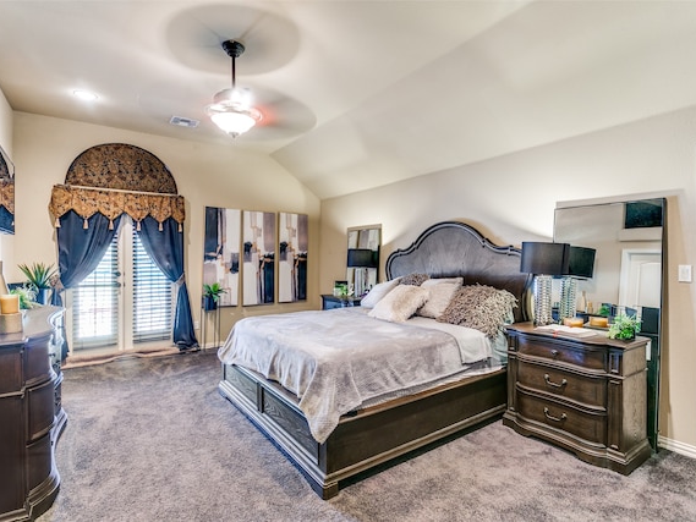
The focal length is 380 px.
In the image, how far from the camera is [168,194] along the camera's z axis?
5417mm

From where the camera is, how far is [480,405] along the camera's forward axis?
10.2ft

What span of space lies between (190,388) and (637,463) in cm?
394

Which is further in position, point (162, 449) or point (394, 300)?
point (394, 300)

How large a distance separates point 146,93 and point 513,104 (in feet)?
11.9

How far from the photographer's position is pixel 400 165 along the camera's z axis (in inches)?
194

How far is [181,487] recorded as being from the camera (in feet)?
7.65

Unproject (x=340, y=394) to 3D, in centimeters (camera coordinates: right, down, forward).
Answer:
(-4, 82, 232)

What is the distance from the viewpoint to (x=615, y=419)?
245cm

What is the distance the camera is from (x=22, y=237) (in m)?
4.62

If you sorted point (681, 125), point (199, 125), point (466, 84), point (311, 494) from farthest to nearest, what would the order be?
point (199, 125), point (466, 84), point (681, 125), point (311, 494)

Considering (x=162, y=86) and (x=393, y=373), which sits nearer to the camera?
(x=393, y=373)

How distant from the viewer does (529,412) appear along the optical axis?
294 centimetres

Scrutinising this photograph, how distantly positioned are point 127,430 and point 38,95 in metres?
3.61

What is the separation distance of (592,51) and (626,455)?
9.04 feet

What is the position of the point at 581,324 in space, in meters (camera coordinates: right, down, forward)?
(1.87, 0.51, 2.97)

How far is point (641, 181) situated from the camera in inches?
114

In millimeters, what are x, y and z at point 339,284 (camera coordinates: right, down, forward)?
(-129, 365, 5943)

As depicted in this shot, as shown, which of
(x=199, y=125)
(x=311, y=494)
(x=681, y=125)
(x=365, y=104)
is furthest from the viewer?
(x=199, y=125)

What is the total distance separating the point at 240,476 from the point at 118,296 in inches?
147

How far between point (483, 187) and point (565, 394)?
228 cm

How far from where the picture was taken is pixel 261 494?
225 centimetres
